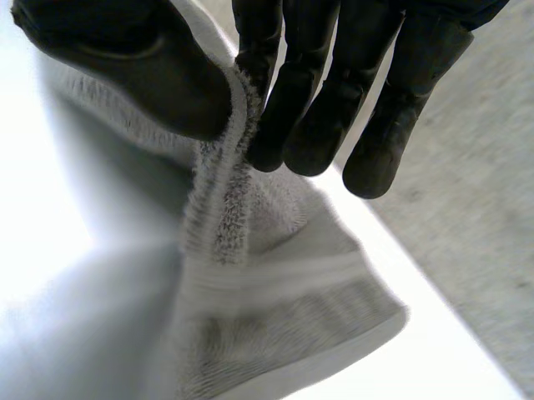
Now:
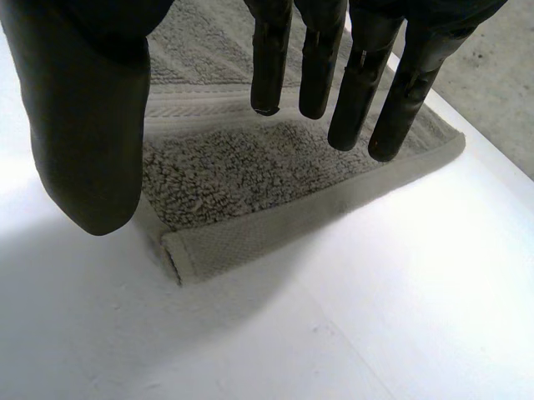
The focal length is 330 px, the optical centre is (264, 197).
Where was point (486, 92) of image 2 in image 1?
[419, 225]
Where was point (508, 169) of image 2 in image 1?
[435, 304]
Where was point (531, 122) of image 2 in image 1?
[457, 261]
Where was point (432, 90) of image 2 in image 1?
[373, 214]
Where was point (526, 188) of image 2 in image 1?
[451, 326]
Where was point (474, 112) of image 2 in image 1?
[409, 242]
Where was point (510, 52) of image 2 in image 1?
[439, 195]
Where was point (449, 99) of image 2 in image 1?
[388, 225]
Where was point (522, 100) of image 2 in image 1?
[450, 239]
